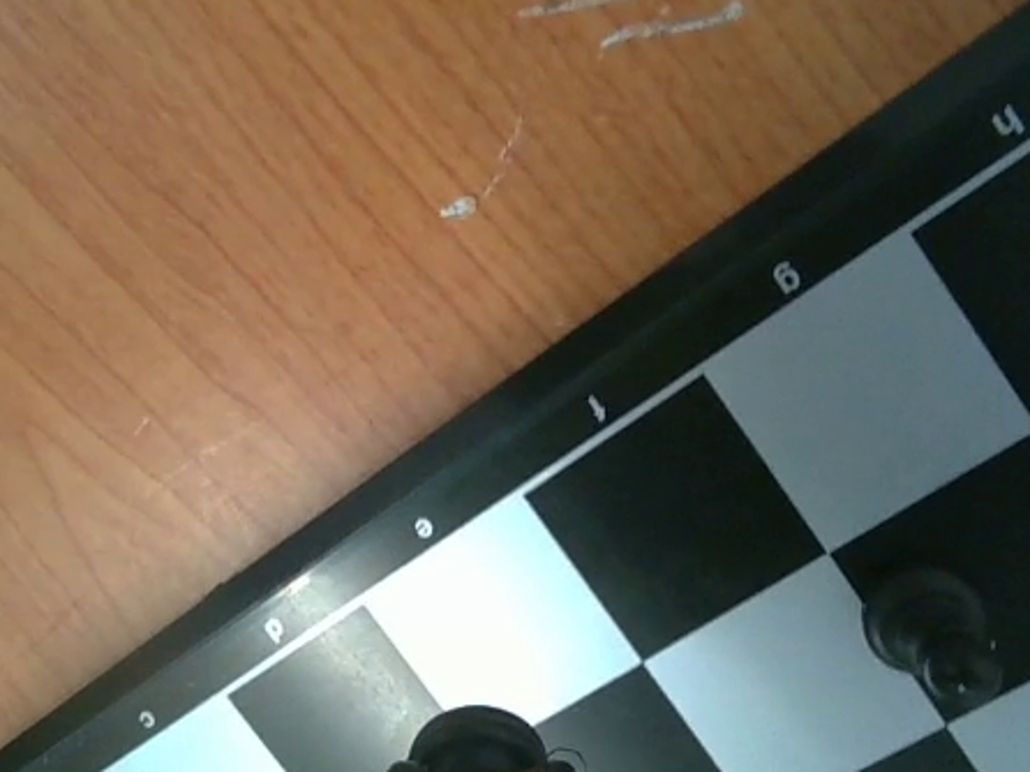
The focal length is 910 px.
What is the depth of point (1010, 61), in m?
0.111
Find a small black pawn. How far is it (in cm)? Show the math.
Position in the image: (927, 632)
Edge pixels: (883, 583), (994, 694)
Span in the image = sqrt((994 - 883)**2 + (694 - 583)**2) = 157 px
Real span ~ 2.1 cm
Distance = focal length * real span / span in the image = 910 * 2.1 / 157 = 12.2 cm
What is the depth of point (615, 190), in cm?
13.9
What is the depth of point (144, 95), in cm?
15.0
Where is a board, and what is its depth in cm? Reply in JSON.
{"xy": [938, 354], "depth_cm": 12.0}
